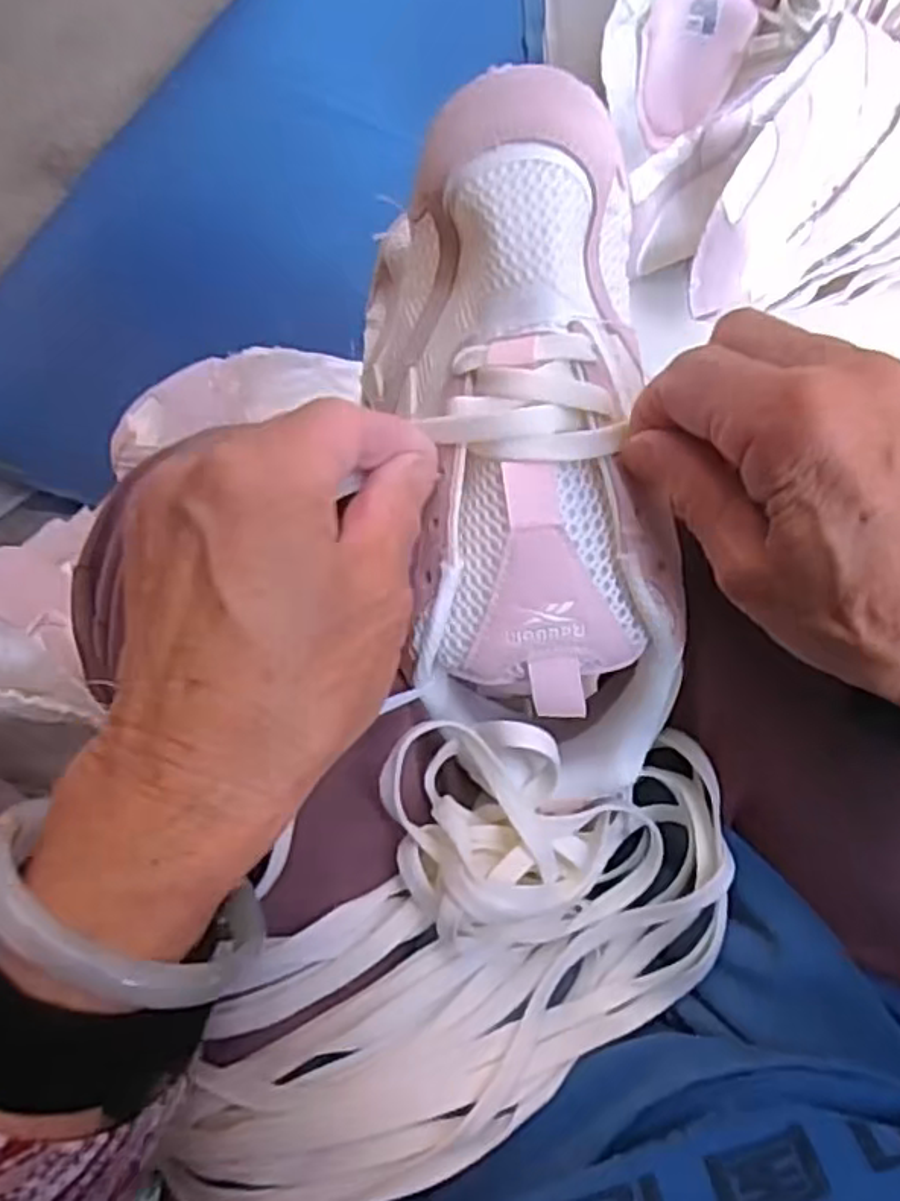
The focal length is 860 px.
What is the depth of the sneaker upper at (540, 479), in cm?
27.8
